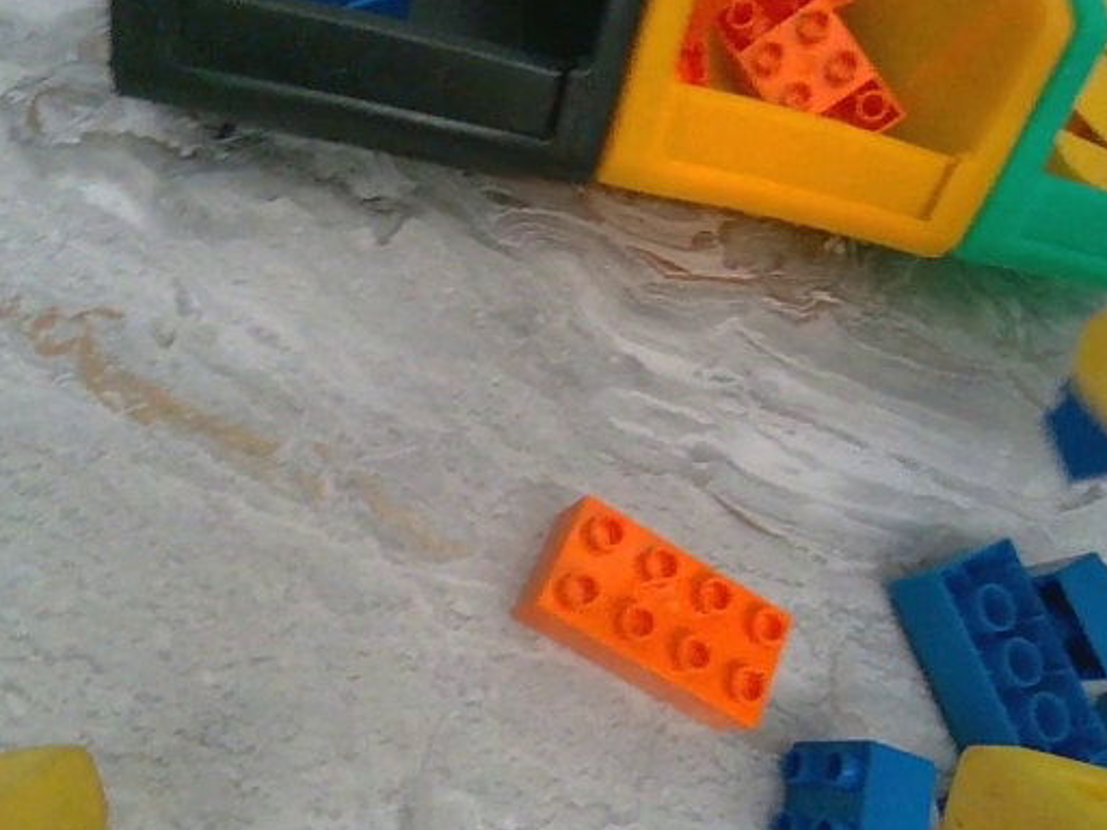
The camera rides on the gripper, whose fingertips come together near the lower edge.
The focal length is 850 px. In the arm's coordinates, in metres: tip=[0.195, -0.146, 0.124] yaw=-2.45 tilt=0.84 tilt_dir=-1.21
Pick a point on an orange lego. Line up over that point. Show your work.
Orange lego: at (658, 612)
Going straight down, the gripper lands at: (360, 786)
Offset right in the picture ≈ 0.066 m
Offset up in the picture ≈ 0.039 m
Picture right, in the arm's axes = (cos(yaw), sin(yaw)) = (cos(-2.45), sin(-2.45)) = (-0.770, -0.638)
Picture up, in the arm's axes = (-sin(yaw), cos(yaw)) = (0.638, -0.770)
Move = offset right × picture right + offset up × picture up = 0.066 × (-0.770, -0.638) + 0.039 × (0.638, -0.770) = (-0.026, -0.072) m
New position = tip + move = (0.195, -0.146) + (-0.026, -0.072) = (0.169, -0.218) m
Distance to move = √((-0.026)² + (-0.072)²) = 0.077 m
Lined up before moving (within 0.02 m)? 0.077 ≥ 0.02, so no
